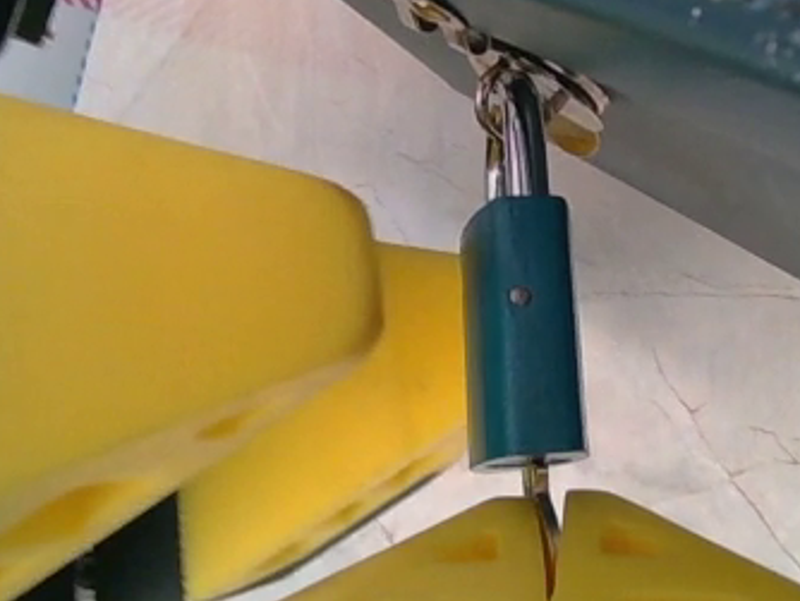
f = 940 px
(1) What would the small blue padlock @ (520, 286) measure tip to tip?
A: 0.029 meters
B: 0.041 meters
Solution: B
